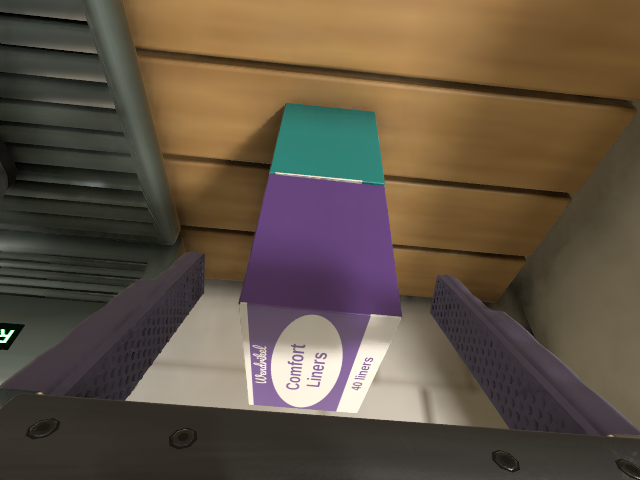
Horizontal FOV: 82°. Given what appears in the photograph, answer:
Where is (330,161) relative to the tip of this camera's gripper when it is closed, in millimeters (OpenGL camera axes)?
(7, 78, -42)

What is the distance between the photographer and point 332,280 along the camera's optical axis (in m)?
0.178

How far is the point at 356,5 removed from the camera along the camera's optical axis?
25.3 centimetres

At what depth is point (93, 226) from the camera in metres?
0.375

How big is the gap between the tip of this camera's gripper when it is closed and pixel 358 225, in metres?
0.039

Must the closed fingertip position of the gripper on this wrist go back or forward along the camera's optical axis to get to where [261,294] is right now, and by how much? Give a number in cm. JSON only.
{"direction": "back", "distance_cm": 3.8}

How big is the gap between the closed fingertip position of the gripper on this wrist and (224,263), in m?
0.274

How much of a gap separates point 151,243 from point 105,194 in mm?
69

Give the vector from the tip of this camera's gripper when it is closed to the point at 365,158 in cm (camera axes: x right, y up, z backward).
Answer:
(3.1, 8.1, -4.8)

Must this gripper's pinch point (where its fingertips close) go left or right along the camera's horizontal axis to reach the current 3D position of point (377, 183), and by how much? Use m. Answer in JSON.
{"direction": "right", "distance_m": 0.037}

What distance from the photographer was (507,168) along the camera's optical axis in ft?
1.117

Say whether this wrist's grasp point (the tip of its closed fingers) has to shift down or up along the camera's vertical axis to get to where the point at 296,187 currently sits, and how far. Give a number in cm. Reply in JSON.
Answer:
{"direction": "up", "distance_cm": 5.7}

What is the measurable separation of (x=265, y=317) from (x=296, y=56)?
0.205 meters

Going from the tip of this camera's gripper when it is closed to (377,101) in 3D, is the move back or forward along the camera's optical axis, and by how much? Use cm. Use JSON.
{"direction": "forward", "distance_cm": 9.4}

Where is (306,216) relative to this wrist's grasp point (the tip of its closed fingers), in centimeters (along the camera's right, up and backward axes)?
(-0.8, 3.8, -0.2)

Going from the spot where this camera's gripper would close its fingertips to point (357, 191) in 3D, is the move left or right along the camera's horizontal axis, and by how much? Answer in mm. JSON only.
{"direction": "right", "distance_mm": 23}

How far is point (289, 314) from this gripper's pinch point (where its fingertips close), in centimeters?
4.2

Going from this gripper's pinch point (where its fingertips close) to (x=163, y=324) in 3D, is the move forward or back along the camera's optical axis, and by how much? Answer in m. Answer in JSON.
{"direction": "back", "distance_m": 0.060}

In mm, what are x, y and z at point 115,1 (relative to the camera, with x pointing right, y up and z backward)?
(-135, 158, -243)

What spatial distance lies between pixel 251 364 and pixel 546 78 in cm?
29.7
